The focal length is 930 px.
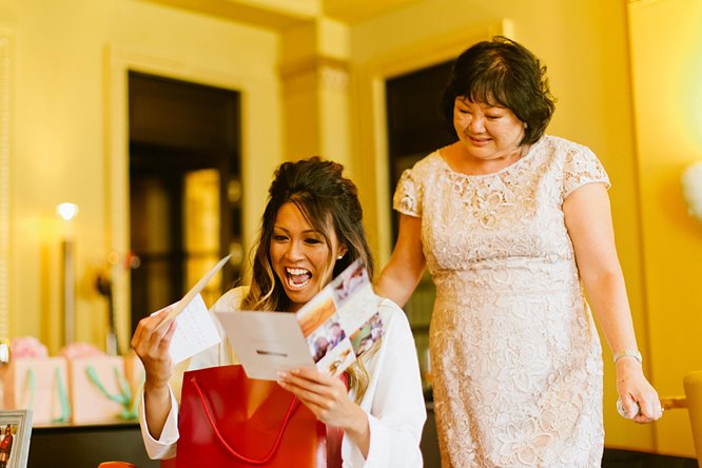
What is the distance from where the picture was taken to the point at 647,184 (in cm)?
501

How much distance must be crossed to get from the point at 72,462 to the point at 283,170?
1330 mm

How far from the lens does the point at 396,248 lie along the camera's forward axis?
2705 millimetres

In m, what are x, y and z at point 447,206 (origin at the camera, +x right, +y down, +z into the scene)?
(0.26, -0.08, 2.52)

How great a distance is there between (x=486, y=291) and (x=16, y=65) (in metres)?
4.70

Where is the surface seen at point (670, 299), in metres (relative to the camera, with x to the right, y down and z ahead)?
(1.68, 0.35, 4.88)

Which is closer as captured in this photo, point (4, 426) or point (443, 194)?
point (4, 426)

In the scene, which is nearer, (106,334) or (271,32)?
(106,334)

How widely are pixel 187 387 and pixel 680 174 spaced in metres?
3.57

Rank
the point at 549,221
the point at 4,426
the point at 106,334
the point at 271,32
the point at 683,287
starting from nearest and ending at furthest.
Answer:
the point at 4,426
the point at 549,221
the point at 683,287
the point at 106,334
the point at 271,32

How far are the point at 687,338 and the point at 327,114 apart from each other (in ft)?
11.3

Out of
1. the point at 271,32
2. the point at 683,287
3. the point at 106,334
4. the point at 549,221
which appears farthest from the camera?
the point at 271,32

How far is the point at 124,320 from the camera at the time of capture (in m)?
6.47

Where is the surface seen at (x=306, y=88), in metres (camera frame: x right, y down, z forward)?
(-0.35, -1.16, 7.37)

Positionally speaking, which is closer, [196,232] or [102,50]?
[102,50]

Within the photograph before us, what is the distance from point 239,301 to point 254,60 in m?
5.46

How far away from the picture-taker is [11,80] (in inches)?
240

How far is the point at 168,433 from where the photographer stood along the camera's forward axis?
2072 mm

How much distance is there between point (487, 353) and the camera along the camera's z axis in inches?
94.7

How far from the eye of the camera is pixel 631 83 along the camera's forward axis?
16.9 ft

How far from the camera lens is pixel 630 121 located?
5.26 meters

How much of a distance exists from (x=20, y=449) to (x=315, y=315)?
2.67ft

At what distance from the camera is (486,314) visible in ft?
7.91
